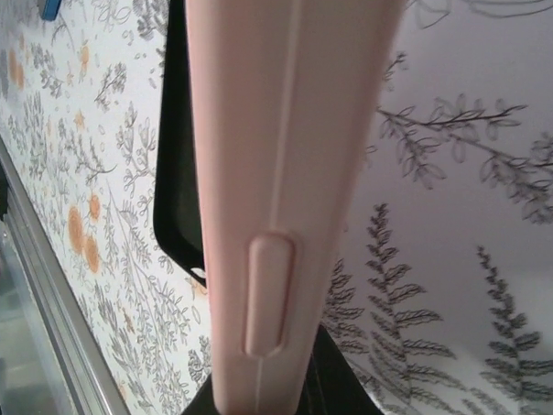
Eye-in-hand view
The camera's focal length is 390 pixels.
Question: Depth to the point at (448, 6), please. Round it. Spell it out.
Answer: nine centimetres

Question: From the camera, how far is the point at (110, 85)? Round it. Spell it out.
Answer: twenty-five centimetres

Question: Now find how far the point at (110, 85) is from the point at (448, 6). Round it. Spell it out.
Answer: twenty-one centimetres

